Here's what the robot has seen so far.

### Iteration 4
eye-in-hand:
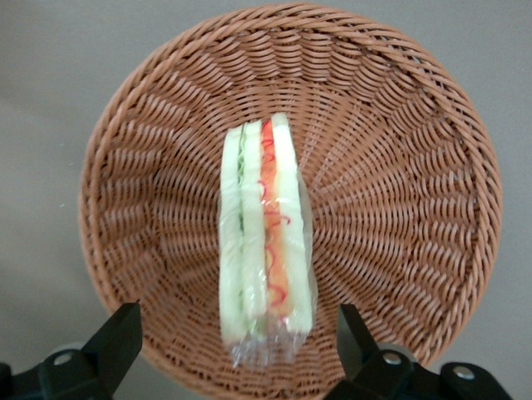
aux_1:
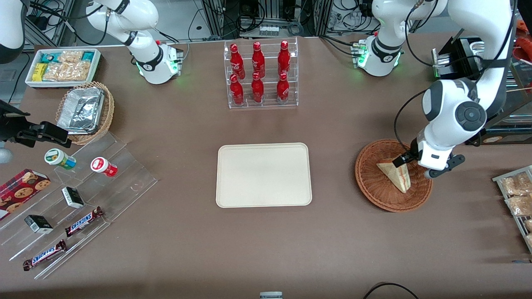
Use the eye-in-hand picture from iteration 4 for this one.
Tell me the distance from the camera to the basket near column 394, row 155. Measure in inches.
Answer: 10.2 in
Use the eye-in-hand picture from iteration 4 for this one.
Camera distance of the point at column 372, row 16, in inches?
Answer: 10.1 in

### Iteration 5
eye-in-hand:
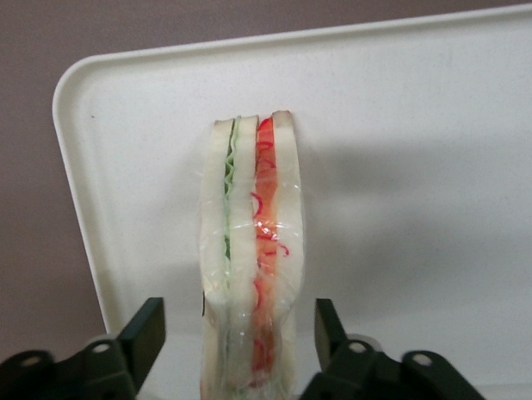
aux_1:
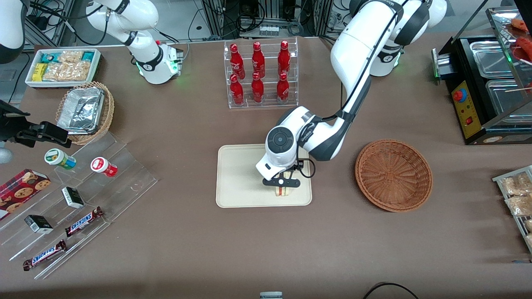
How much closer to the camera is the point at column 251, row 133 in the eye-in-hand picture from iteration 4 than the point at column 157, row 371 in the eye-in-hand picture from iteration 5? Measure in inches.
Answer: 1.5 in
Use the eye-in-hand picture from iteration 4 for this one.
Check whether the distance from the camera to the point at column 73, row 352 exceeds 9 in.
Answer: no
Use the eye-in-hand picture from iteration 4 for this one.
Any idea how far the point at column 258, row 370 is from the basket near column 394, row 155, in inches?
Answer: 8.1 in
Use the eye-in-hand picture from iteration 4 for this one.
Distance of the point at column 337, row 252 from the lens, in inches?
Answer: 10.9 in
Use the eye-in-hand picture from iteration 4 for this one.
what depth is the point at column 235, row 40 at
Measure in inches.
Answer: 8.6 in
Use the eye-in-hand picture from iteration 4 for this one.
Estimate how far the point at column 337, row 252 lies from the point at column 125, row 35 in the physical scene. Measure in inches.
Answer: 9.7 in
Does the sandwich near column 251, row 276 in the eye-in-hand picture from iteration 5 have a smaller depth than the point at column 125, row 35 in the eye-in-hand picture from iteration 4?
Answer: yes
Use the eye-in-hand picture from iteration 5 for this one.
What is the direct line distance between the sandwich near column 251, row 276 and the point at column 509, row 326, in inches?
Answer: 8.0 in
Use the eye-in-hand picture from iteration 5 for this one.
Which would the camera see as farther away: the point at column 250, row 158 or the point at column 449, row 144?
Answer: the point at column 449, row 144
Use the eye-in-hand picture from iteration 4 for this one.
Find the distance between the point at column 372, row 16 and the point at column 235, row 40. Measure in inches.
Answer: 4.5 in
